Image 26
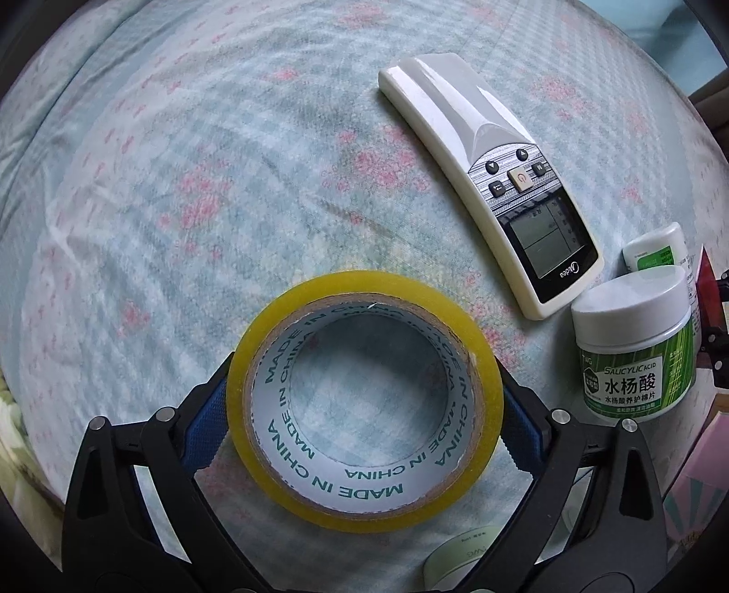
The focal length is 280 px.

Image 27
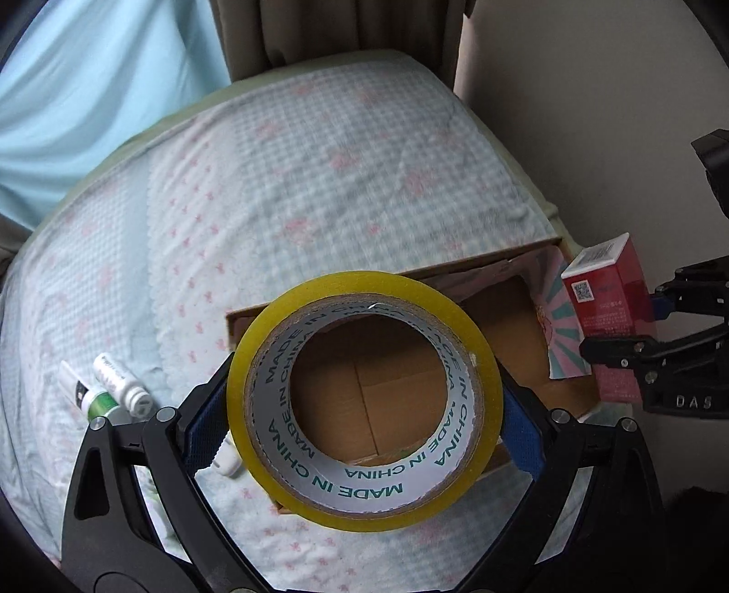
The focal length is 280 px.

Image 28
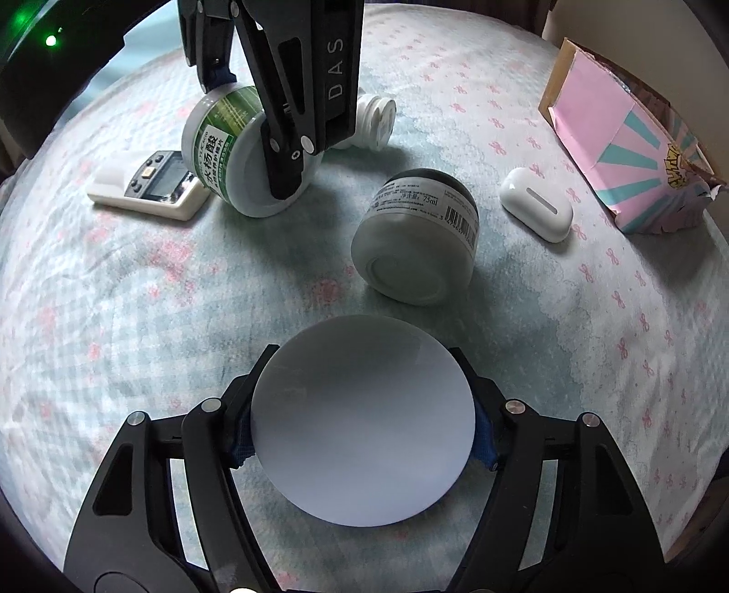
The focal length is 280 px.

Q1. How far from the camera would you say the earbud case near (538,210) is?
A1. 15.2 centimeters

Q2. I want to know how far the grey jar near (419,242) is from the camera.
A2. 10.2 centimeters

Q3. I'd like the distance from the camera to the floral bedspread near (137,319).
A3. 12.6 centimeters

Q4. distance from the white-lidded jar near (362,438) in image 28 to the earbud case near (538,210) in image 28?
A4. 16.5 centimeters

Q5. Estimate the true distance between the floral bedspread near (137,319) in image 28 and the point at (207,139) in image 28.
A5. 11.2 centimeters

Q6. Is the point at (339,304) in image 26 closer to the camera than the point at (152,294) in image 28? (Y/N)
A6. Y

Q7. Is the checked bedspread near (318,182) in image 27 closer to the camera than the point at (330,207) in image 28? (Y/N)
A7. N

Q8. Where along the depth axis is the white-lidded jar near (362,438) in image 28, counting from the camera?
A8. 7.1 centimeters

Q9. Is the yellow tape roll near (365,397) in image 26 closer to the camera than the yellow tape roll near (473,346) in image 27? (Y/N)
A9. N

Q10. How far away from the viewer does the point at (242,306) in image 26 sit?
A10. 12.3 centimeters

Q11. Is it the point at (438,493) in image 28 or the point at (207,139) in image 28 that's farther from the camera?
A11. The point at (207,139) in image 28

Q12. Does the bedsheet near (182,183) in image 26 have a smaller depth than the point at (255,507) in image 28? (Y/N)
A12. N

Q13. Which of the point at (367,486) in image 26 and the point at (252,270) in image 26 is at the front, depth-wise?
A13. The point at (367,486) in image 26

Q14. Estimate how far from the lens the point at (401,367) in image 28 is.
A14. 7.9 centimeters

